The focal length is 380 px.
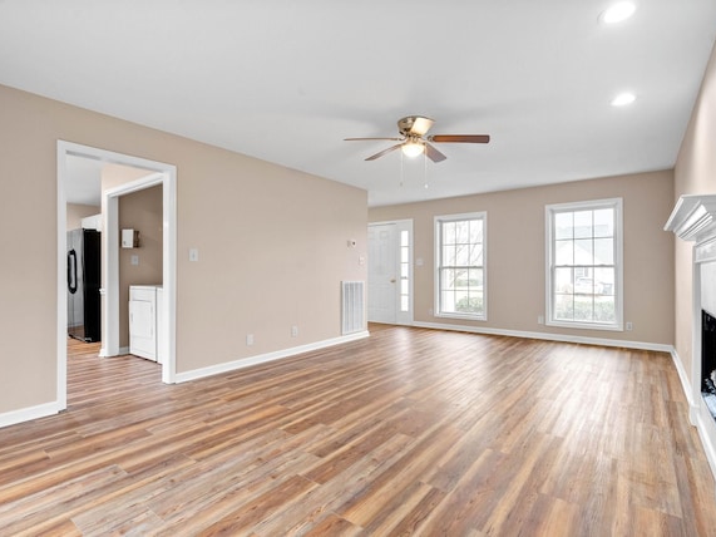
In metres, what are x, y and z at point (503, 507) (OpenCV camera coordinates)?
(0.68, 1.12, 1.82)

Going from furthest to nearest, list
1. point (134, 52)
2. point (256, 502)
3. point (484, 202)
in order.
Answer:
point (484, 202)
point (134, 52)
point (256, 502)

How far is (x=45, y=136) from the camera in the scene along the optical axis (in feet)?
9.41

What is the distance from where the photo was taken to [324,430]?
2.64 metres

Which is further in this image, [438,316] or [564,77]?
[438,316]

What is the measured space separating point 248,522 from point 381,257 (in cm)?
663

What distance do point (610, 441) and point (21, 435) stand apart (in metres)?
3.90

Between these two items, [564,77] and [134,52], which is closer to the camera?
[134,52]

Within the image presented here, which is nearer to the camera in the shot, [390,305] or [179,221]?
[179,221]

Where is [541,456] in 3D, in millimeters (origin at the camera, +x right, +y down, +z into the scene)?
(1091, 1120, 2324)

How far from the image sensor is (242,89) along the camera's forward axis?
2859mm

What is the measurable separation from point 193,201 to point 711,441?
4.40 m

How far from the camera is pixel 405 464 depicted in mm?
2200

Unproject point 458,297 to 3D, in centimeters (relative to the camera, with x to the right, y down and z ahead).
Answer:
(187, 55, 723)

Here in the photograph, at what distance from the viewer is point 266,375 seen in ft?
13.1

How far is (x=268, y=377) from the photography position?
3.93m

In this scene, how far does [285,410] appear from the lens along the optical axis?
118 inches

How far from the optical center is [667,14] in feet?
6.83

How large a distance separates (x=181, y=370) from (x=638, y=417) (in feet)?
13.0

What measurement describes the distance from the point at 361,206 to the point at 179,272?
11.0ft

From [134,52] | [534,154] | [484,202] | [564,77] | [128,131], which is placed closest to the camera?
[134,52]

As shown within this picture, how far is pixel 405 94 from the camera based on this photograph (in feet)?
9.69

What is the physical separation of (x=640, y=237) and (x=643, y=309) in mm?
995
